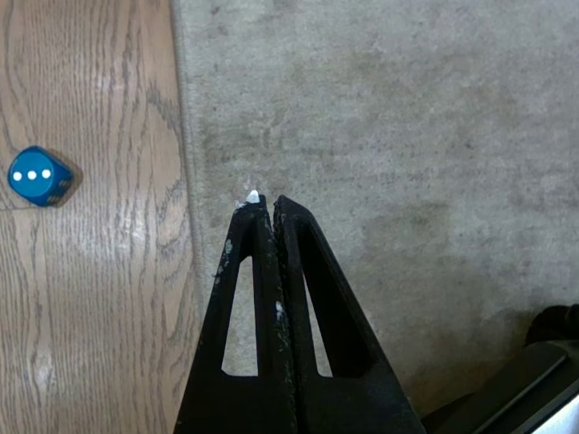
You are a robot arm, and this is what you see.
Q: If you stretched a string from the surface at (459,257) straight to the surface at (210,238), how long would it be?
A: about 26.9cm
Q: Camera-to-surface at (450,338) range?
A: about 58.0cm
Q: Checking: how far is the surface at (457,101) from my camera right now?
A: about 58.9cm
